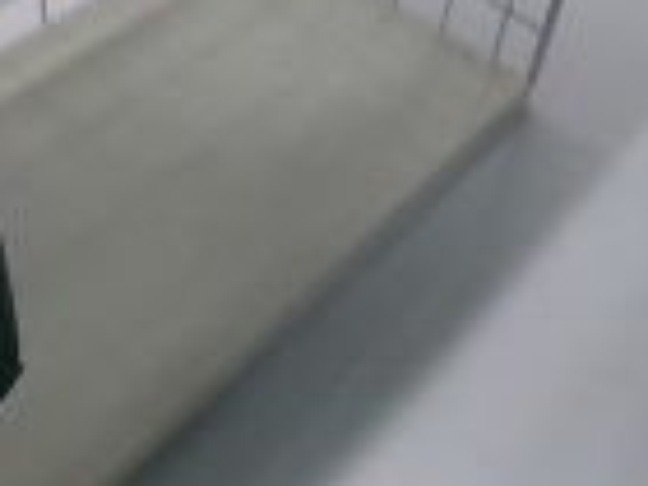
What's the camera's distance to pixel (548, 386)?
32.0 centimeters
Looking at this photo, what's the depth of pixel (585, 372)?
32.5 centimeters
I want the one farther from the camera, pixel (71, 53) or pixel (567, 367).
Pixel (71, 53)
Can you tell how far pixel (118, 229) is from the camera?
32.7 centimeters
Tell me how far into the scene pixel (233, 210) sits, measured from the camera.
33.6 centimeters
For this image, determine the depth of pixel (280, 187).
34.5 centimeters
How long would a straight line from pixel (71, 53) to pixel (567, 367) be?
21.1 centimeters
